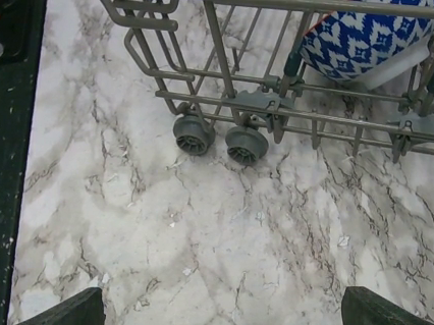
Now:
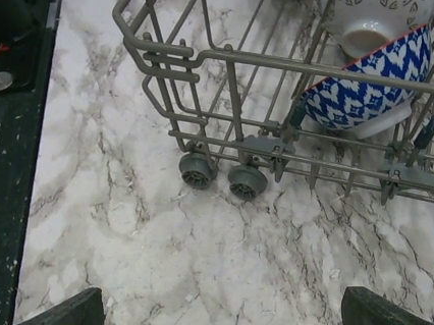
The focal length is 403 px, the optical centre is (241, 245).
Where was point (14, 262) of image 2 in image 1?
[10, 239]
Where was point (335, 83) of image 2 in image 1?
[336, 21]
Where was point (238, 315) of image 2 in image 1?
[239, 288]
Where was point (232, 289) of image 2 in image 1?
[232, 261]
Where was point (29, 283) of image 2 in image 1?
[24, 261]
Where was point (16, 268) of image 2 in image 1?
[12, 246]
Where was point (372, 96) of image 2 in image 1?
[379, 34]
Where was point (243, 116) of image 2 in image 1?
[242, 73]
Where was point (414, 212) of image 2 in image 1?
[433, 170]
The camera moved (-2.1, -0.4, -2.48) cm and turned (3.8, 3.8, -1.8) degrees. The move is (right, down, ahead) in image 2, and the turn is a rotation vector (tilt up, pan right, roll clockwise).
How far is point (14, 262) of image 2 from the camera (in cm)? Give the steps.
Match in image 1: (10, 239)
Lens distortion: small
Corrected for the turn = (10, 239) rotated by (-3.8, -3.8, 1.8) degrees = (-27, 258)
Parallax in x = -27 - 14 = -41 px
Pixels from centre = -27 - 241 = -268 px
Depth = (focal length * move right - pixels from centre * move ahead) / parallax = (403 * (-2.1) - (-268) * (-2.48)) / (-41) = (-846.3 - 664.64) / (-41) = -1510.94 / (-41) = 36.9 cm
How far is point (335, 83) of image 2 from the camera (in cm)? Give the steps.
Match in image 1: (336, 21)
Lens distortion: small
Corrected for the turn = (336, 21) rotated by (-3.8, -3.8, 1.8) degrees = (312, 60)
Parallax in x = 312 - 335 = -23 px
Pixels from centre = 312 - 241 = 71 px
Depth = (focal length * move right - pixels from centre * move ahead) / parallax = (403 * (-2.1) - 71 * (-2.48)) / (-23) = (-846.3 - (-176.08)) / (-23) = -670.22 / (-23) = 29.1 cm
